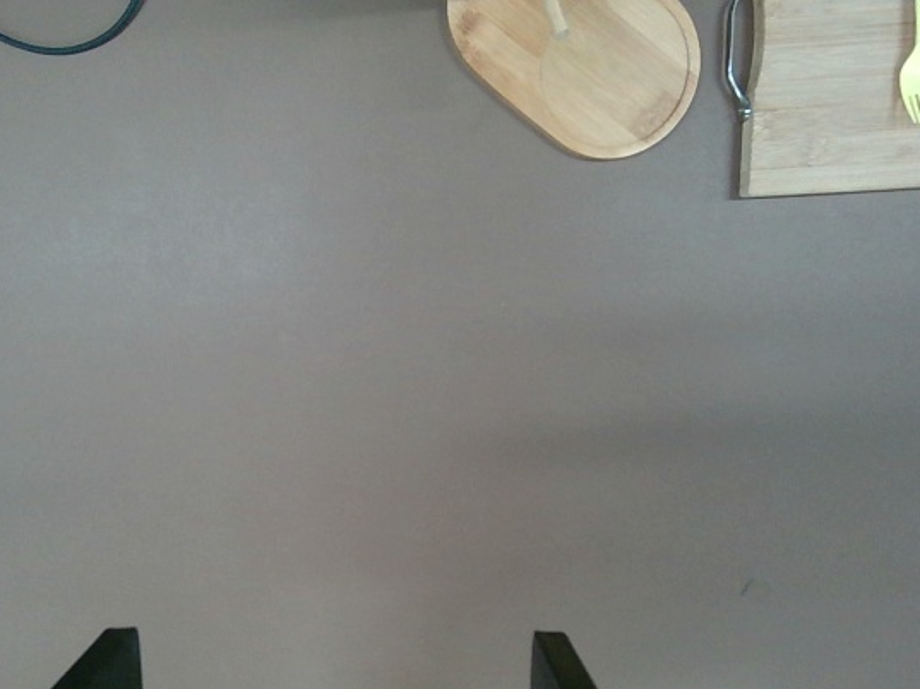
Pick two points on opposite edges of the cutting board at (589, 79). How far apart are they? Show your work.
Physical span ≈ 17.5 cm
Opposite edges: (482, 79), (698, 79)
Span in the image = 698 - 482 = 216 px
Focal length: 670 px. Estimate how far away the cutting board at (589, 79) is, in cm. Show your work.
Distance = focal length · physical span / span in the image = 670 · 17.5 / 216 = 54.3 cm
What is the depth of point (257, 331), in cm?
60.1
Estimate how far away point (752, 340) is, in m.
0.58
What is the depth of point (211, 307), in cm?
59.9
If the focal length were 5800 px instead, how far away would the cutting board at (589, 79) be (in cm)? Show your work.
Distance = focal length · physical span / span in the image = 5800 · 17.5 / 216 = 469.9 cm
